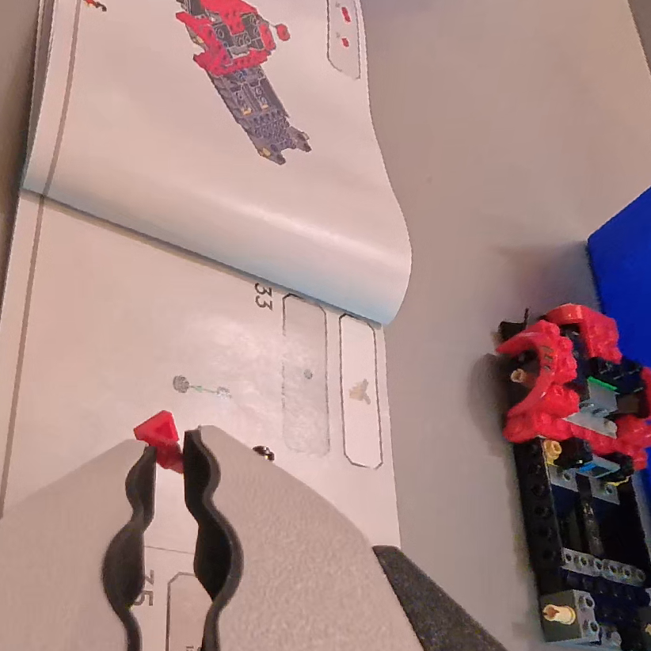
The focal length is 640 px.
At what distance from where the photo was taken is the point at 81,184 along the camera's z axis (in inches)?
7.07

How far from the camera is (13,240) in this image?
16.7 centimetres

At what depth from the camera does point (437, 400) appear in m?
0.244

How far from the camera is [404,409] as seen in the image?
0.231 metres

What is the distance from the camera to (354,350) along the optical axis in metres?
0.227

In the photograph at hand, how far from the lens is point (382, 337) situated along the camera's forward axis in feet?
0.784
